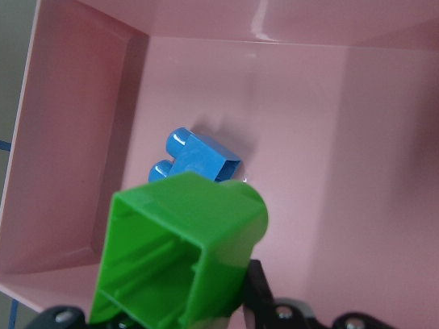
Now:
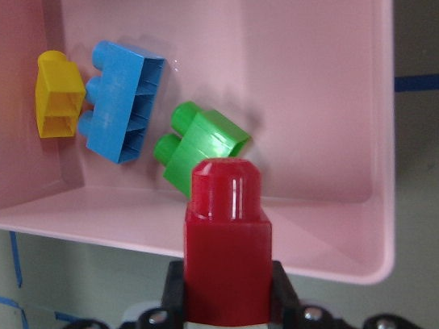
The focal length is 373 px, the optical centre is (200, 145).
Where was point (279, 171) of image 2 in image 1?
hidden
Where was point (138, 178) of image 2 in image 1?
hidden
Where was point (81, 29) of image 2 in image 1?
[156, 104]
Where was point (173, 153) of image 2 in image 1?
hidden
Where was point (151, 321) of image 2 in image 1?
on the gripper
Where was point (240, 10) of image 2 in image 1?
[334, 140]
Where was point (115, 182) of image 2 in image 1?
hidden
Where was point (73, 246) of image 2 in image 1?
hidden
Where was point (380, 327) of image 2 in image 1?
on the gripper
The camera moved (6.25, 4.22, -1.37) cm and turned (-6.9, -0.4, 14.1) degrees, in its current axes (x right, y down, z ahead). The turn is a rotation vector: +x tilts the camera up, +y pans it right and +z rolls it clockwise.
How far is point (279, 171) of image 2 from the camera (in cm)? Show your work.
Match in image 1: hidden, so can't triangulate
Depth by eye ≈ 29.3 cm
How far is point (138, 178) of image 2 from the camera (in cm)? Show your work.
Match in image 1: hidden, so can't triangulate
Depth by eye ≈ 35.3 cm
